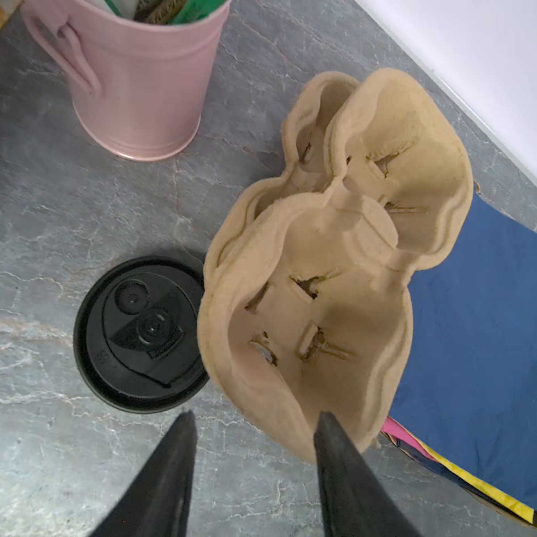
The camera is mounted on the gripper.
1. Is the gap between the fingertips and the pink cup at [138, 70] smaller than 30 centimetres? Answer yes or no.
Yes
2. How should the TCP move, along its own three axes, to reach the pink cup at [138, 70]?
5.1 centimetres to the left, then 9.8 centimetres up, then 9.9 centimetres forward
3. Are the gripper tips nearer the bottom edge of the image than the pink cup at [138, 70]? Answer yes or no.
Yes
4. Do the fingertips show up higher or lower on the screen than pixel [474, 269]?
Lower
